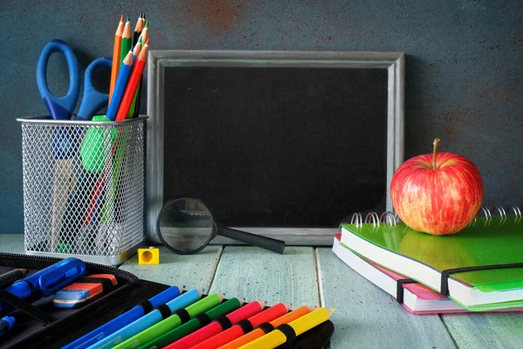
Confirm or deny: the metal pencil cup near x=83, y=188 is wider than 4 centimetres.
yes
How far back from the lens is the metal pencil cup near x=83, y=188 in cm?
approximately 73.5 centimetres
What is the depth value of the scissors near x=63, y=132 in cm?
approximately 73.6 centimetres
Compute the depth of the magnifying glass near x=200, y=229 in camera coordinates. Answer in cm.
approximately 76.2 centimetres
